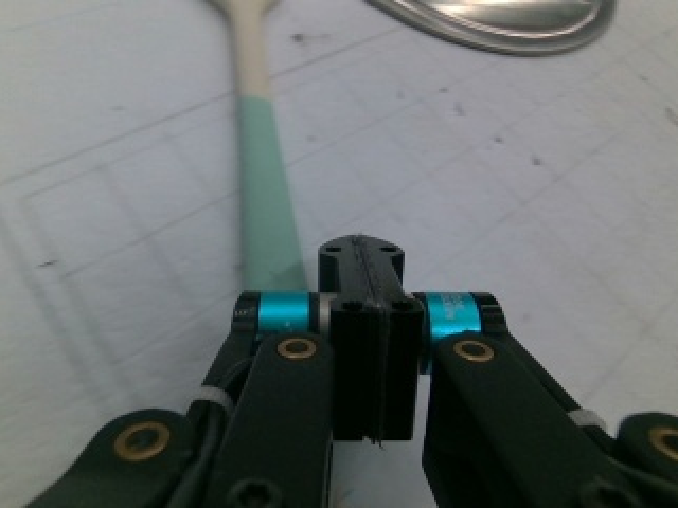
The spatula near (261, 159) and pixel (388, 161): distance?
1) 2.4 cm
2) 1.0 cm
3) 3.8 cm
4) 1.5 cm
3
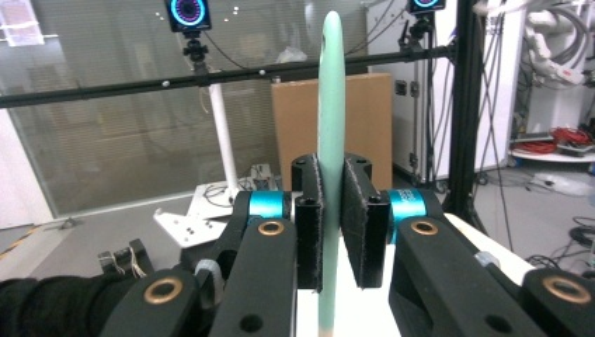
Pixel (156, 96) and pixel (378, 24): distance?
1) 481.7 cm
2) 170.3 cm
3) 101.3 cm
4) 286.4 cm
2
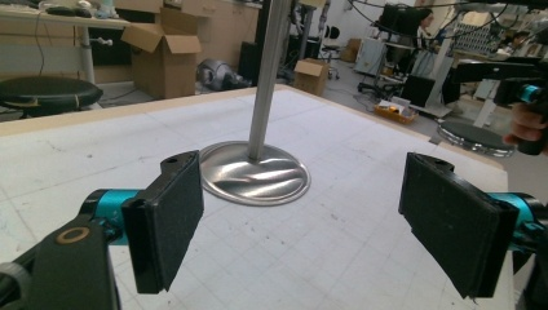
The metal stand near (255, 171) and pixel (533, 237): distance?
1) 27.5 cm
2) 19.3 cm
1
